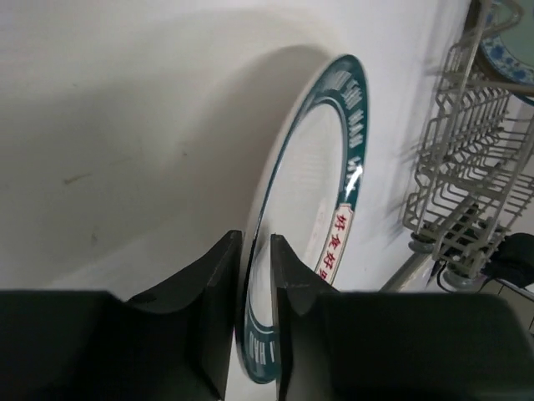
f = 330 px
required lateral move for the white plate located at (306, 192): right
